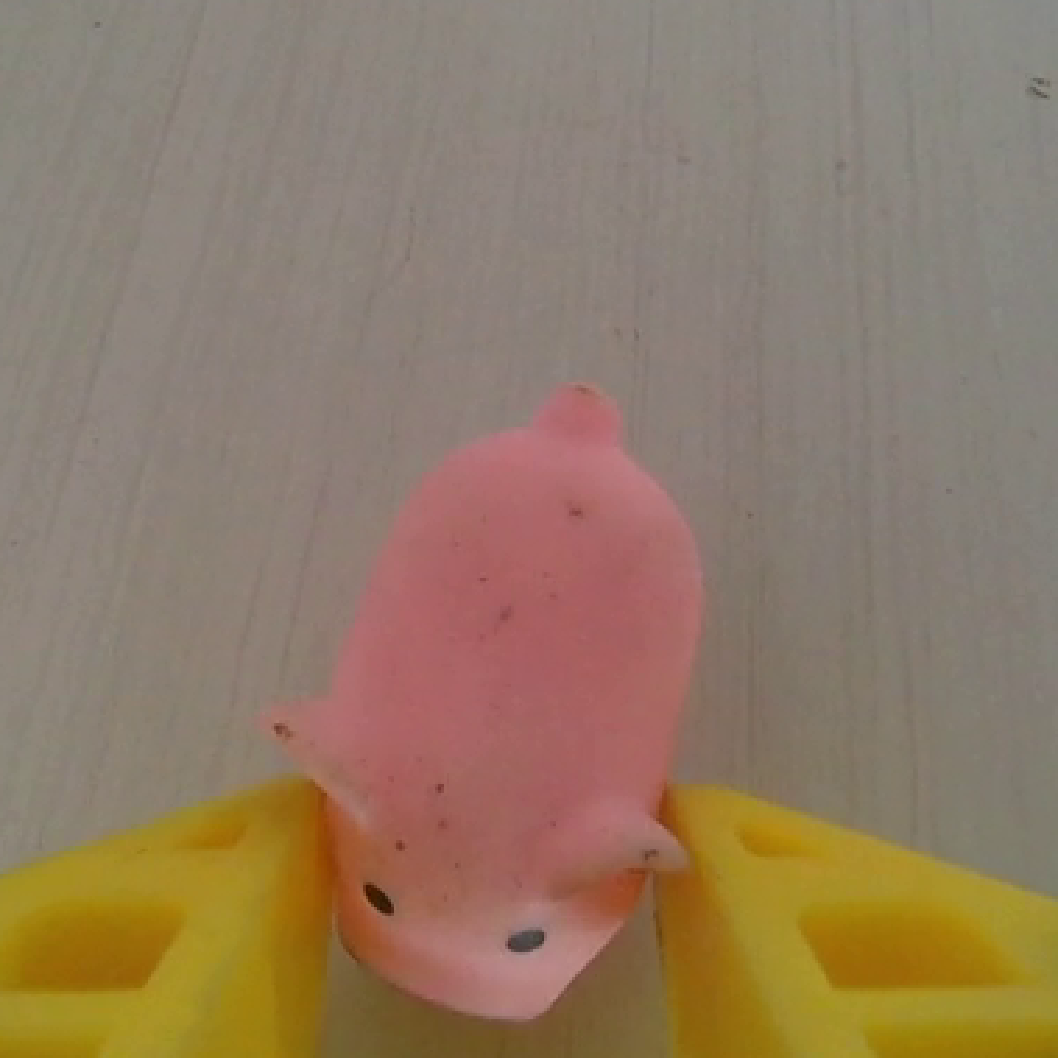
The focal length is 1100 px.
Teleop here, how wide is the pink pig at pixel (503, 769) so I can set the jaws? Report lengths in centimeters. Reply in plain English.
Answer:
The true width of the pink pig at pixel (503, 769) is 2.7 centimeters.
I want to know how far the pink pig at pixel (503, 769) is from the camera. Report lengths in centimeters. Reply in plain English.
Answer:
Along the camera's viewing axis, the pink pig at pixel (503, 769) is 7.6 centimeters out.
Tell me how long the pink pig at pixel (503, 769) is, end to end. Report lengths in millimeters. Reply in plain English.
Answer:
In the real world, the longest dimension of the pink pig at pixel (503, 769) is about 42 millimeters.
